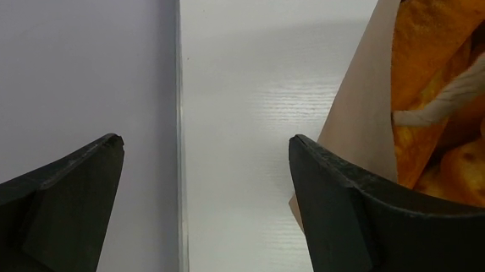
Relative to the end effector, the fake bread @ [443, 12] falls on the right.
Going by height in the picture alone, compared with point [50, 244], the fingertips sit higher.
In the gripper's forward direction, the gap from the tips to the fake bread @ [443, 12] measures 7.9 cm.
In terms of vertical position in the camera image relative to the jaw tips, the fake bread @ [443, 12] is further up.
